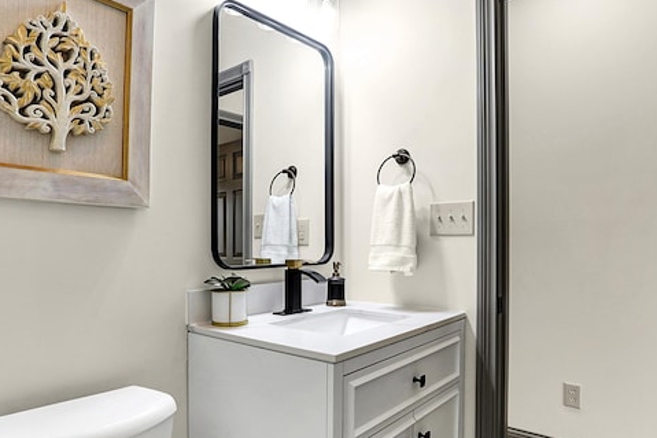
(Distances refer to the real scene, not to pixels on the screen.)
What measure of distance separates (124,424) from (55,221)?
1.73 ft

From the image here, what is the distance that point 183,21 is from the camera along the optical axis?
146 centimetres

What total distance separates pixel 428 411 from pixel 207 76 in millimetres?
1266

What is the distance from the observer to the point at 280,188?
178cm

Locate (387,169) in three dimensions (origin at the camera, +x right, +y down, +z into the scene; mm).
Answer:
(238, -198, 1919)

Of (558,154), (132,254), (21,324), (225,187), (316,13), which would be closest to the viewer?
(21,324)

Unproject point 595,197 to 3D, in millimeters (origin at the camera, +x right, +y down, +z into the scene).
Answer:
(1270, -101, 2267)

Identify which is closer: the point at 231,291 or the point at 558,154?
the point at 231,291

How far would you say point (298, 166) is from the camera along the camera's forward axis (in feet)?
6.10

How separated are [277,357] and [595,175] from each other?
6.15 feet

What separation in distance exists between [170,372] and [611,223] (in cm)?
204

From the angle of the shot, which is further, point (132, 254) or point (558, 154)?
point (558, 154)

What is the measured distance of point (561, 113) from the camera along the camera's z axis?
239 centimetres

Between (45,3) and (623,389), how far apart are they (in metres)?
2.62

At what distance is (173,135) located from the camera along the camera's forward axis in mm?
1409

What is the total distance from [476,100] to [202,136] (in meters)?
0.96

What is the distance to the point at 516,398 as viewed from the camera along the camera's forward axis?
2.45m

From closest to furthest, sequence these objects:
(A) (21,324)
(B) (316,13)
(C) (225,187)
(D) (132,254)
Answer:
1. (A) (21,324)
2. (D) (132,254)
3. (C) (225,187)
4. (B) (316,13)

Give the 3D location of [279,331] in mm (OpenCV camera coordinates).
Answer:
(-143, 324, 1321)

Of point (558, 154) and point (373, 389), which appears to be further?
point (558, 154)

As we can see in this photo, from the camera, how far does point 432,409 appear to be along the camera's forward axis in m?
1.45

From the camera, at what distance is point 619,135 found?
7.27 ft

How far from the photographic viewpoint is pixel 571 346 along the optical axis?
229 cm
